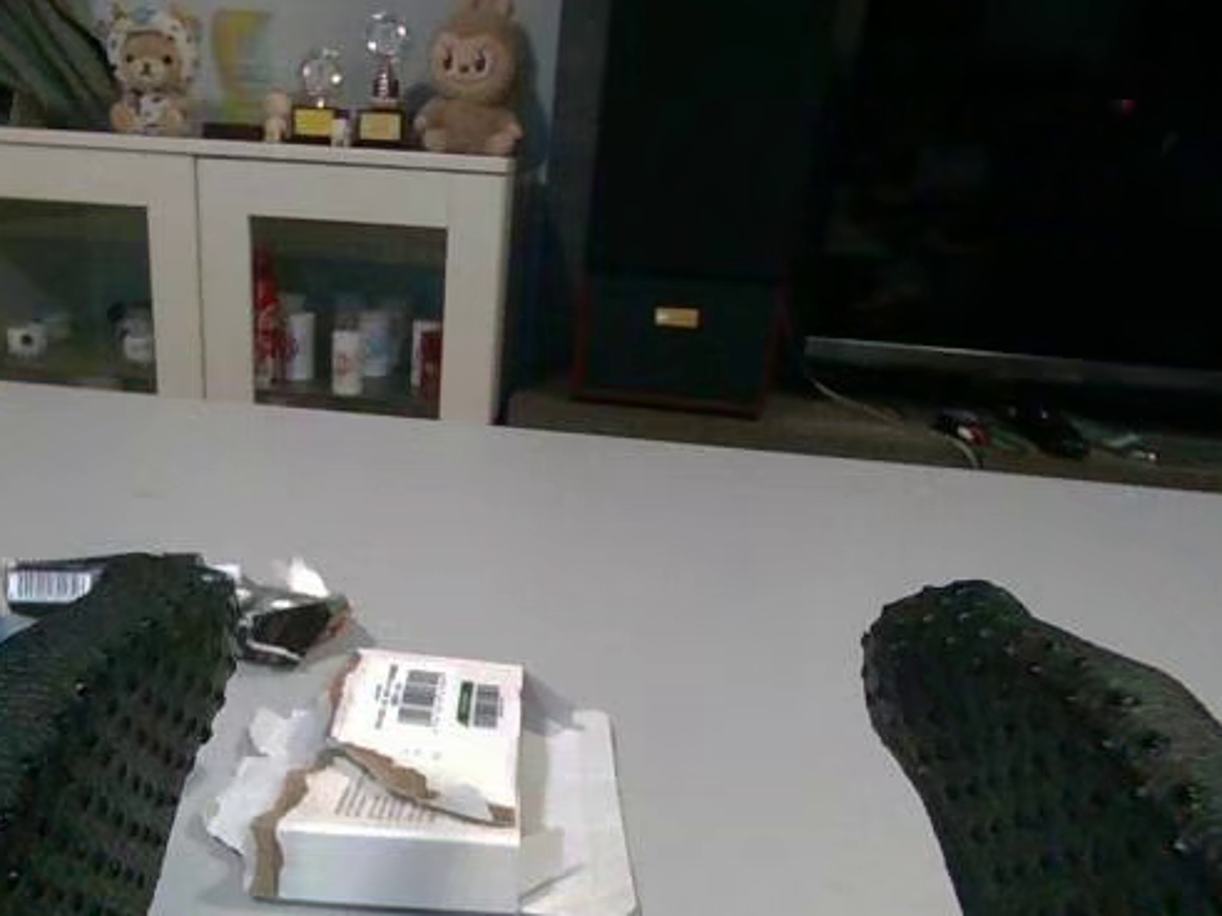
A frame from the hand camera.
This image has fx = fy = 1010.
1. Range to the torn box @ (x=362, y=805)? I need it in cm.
Close to 26.7 centimeters.
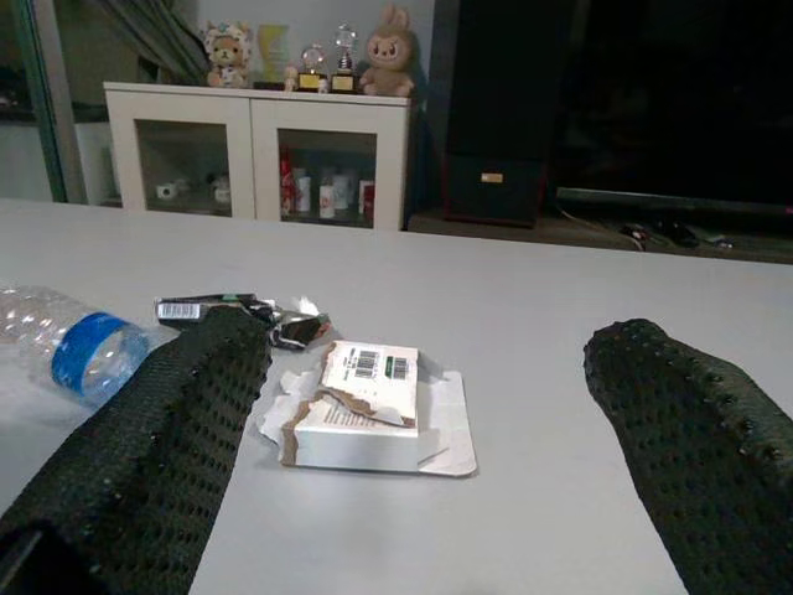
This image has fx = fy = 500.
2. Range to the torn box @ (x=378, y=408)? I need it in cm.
Close to 26.8 centimeters.
